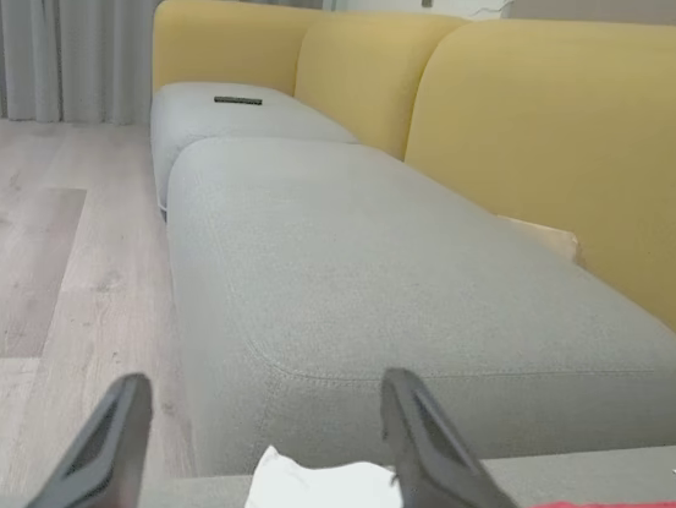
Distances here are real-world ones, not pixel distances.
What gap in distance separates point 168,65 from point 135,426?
2809 millimetres

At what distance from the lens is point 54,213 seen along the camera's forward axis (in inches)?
73.50

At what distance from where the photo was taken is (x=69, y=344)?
1.147 m

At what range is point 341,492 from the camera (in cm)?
36.5

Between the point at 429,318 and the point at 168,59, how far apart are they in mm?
2358

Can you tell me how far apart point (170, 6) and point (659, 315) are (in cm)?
242.7

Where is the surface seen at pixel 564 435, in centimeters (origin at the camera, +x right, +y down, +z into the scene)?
(23.2, 18.7, 62.4)

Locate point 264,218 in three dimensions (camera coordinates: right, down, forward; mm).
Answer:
(-110, -52, 891)

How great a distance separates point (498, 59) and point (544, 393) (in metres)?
0.863

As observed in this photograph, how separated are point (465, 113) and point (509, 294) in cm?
74.1

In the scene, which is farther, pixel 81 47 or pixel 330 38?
pixel 81 47

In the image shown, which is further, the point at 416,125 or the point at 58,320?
the point at 416,125

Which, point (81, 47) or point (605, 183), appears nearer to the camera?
point (605, 183)

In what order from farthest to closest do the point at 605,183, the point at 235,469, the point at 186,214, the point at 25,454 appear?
the point at 186,214, the point at 605,183, the point at 25,454, the point at 235,469

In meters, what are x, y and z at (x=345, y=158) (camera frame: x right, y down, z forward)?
(0.011, -0.204, 1.346)

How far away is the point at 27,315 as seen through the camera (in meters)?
1.228

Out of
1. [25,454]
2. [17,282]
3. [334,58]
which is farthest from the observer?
[334,58]

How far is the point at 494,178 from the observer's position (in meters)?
1.249

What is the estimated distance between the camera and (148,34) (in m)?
3.347

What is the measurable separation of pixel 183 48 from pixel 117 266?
1.443 m

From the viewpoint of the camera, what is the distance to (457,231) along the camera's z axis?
933 millimetres

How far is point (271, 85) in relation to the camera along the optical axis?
273.8 centimetres

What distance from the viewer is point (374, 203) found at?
3.295 feet
